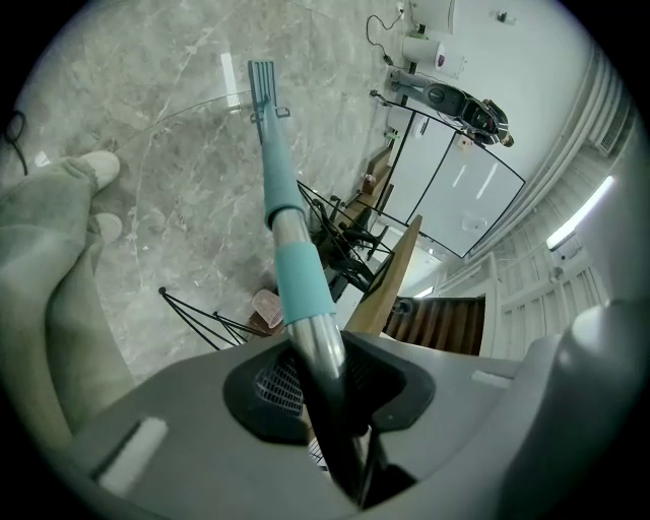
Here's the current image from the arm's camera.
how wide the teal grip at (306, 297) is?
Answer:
Approximately 3.3 centimeters
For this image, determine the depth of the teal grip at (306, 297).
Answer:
Approximately 9.9 centimeters
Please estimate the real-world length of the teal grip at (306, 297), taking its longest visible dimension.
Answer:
Approximately 5.3 centimeters
